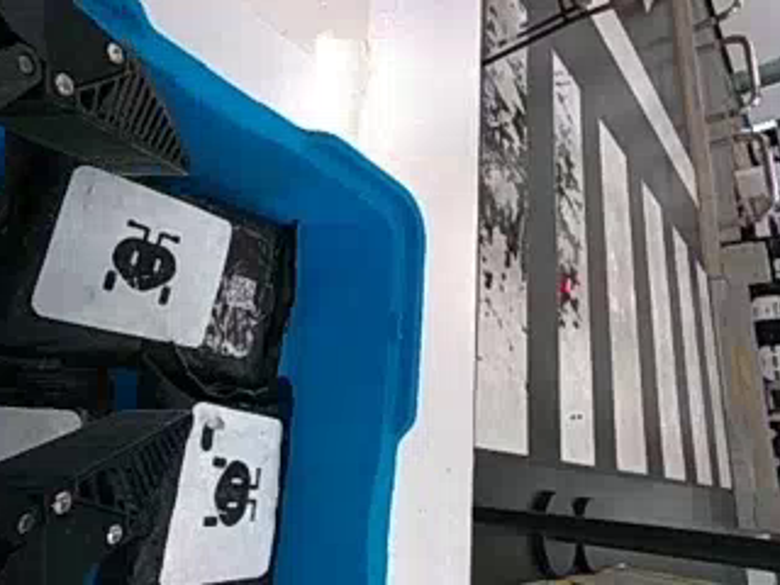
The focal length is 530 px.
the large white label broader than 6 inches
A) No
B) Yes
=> A
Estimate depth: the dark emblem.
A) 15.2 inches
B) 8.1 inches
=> B
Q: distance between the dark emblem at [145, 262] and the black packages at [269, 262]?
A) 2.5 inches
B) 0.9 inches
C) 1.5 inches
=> A
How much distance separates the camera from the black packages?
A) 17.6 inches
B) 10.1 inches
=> B
